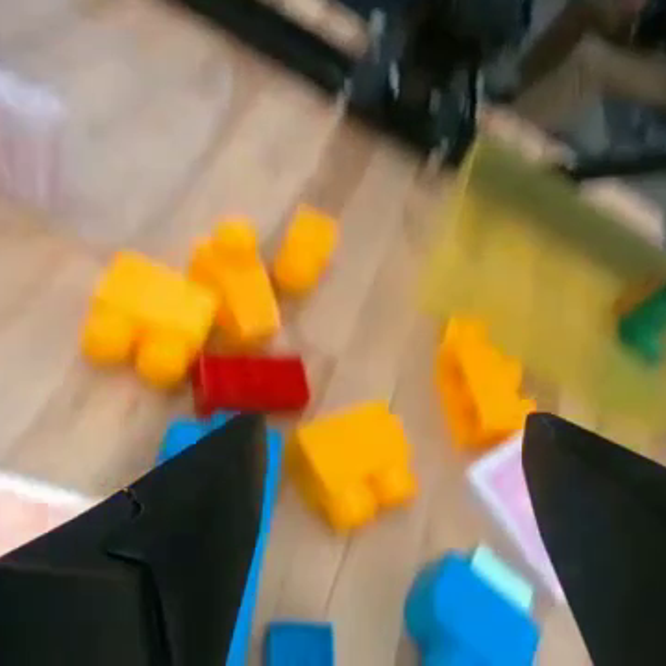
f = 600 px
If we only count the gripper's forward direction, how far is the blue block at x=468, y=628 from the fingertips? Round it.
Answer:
Looks like 14 centimetres.
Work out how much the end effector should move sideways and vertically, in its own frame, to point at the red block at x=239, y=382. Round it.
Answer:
Shift 7 centimetres left and 8 centimetres down.
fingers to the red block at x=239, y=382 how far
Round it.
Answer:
About 24 centimetres.
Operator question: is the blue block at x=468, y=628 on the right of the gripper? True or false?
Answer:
true
